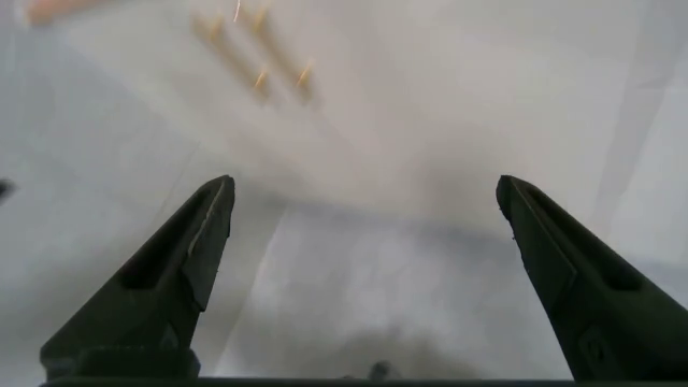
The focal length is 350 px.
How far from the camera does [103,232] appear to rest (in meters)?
0.795

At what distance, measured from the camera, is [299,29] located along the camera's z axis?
0.418 metres

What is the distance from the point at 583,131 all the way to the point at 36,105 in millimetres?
944

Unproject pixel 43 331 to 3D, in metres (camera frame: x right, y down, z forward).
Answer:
(-0.634, 0.291, 0.742)

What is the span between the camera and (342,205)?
871mm

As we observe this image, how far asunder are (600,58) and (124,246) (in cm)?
93.6

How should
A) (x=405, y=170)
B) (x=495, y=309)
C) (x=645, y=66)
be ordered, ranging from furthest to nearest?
(x=495, y=309) > (x=405, y=170) > (x=645, y=66)

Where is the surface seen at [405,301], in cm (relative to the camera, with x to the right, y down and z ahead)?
(16.4, 28.5, 93.6)

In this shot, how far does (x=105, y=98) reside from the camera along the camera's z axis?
30.73 inches

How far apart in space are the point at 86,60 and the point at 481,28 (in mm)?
768

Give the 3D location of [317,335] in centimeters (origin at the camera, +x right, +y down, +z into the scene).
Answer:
(-7.3, 40.1, 99.5)

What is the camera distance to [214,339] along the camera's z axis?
1070mm

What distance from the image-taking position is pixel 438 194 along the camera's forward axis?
0.651 m

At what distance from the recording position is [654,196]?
45.1 centimetres

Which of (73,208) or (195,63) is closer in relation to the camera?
(195,63)

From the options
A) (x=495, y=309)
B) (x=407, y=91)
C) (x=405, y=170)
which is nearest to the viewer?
(x=407, y=91)

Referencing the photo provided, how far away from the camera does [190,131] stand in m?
0.805

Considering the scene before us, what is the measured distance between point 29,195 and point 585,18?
946mm

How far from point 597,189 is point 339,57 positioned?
1.278ft

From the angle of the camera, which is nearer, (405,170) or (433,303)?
(405,170)

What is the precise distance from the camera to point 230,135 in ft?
2.453

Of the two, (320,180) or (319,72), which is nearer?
(319,72)

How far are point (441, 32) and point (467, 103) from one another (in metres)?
0.103
